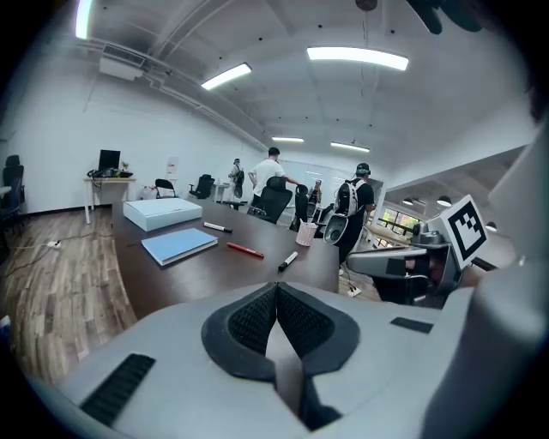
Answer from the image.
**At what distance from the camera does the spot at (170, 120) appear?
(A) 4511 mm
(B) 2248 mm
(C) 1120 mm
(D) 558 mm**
(B) 2248 mm

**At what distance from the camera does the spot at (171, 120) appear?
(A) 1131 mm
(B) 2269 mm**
(B) 2269 mm

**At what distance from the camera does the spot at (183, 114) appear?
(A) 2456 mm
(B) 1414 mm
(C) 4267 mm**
(A) 2456 mm

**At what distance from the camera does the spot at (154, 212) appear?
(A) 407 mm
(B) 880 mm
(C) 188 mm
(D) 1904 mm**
(A) 407 mm

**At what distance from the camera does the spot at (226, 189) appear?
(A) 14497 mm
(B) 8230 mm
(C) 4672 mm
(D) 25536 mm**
(C) 4672 mm

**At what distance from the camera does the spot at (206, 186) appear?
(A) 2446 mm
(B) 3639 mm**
(B) 3639 mm

